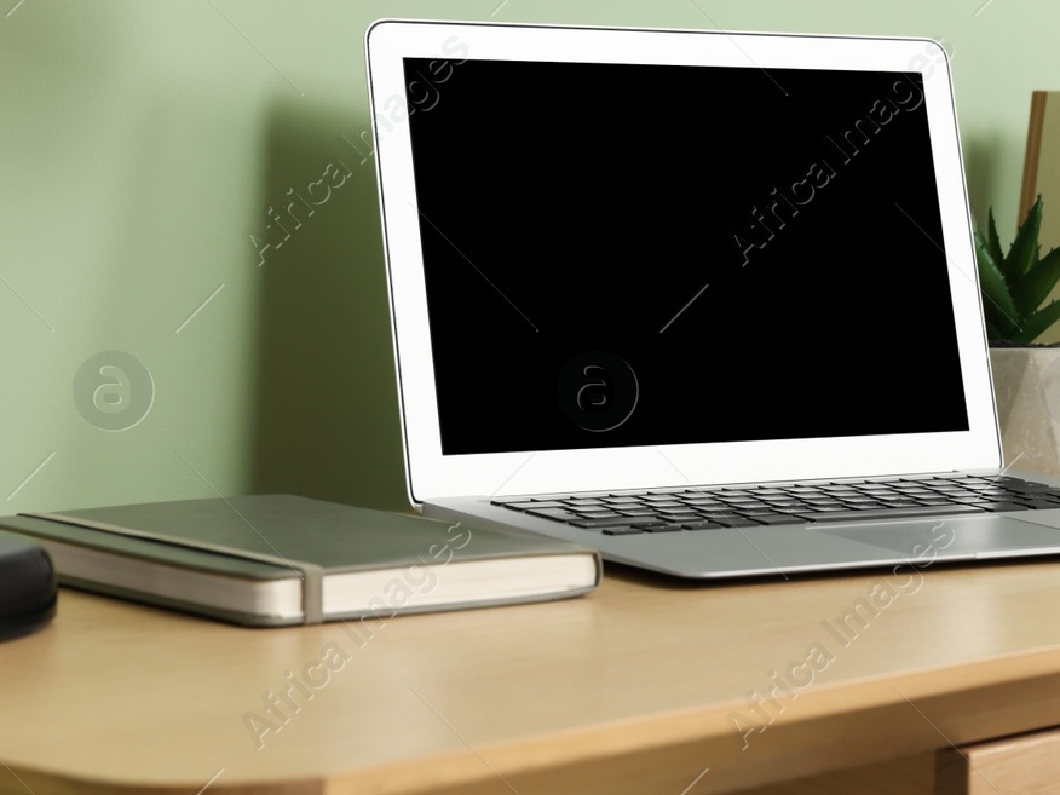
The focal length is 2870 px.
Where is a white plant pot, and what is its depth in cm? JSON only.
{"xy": [1040, 407], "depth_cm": 141.5}
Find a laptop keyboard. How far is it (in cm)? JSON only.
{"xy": [801, 505], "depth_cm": 125.6}
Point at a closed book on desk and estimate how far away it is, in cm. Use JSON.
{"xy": [300, 559], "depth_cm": 107.2}
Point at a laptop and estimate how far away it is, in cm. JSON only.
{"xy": [709, 307], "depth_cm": 133.4}
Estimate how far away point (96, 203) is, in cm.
128.1
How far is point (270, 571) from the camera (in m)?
1.06
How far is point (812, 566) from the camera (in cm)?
113.9
